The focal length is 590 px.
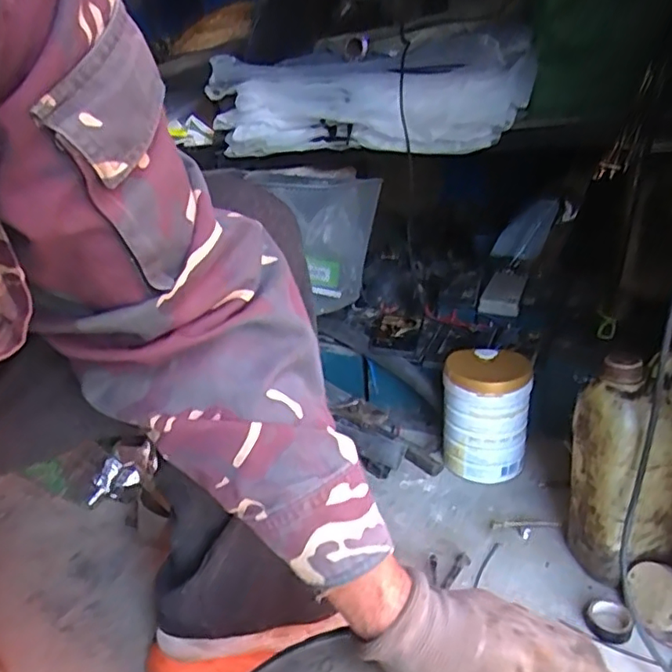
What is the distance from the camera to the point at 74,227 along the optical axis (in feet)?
0.868

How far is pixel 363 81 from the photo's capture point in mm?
1003

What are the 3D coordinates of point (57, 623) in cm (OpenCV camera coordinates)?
(-33.3, 34.4, 70.1)

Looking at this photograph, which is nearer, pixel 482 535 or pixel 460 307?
pixel 482 535

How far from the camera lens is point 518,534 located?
30.25 inches

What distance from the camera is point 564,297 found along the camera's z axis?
1023 millimetres

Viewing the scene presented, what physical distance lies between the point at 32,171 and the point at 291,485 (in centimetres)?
21.2

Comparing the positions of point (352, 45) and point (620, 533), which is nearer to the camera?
point (620, 533)

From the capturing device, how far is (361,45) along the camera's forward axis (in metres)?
1.064

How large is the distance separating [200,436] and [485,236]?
4.122 ft

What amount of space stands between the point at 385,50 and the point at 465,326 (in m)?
0.513

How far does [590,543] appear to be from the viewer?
2.274 ft

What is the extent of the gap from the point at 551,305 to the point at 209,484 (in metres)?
0.818

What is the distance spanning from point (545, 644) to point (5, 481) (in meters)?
0.857

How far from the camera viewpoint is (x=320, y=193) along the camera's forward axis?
3.658 ft

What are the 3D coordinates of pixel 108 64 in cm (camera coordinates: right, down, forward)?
(-9.6, -11.4, 24.7)

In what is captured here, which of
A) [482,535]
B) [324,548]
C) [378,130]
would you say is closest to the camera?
[324,548]

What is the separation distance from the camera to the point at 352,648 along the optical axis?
407 mm

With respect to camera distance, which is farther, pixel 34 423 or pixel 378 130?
pixel 378 130

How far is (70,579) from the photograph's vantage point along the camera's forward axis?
2.507 feet

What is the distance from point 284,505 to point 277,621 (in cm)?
29.4

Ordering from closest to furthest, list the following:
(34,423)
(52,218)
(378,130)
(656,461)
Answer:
(52,218) < (34,423) < (656,461) < (378,130)

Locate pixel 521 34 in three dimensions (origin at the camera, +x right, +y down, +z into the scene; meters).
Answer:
(0.294, -0.480, 0.933)
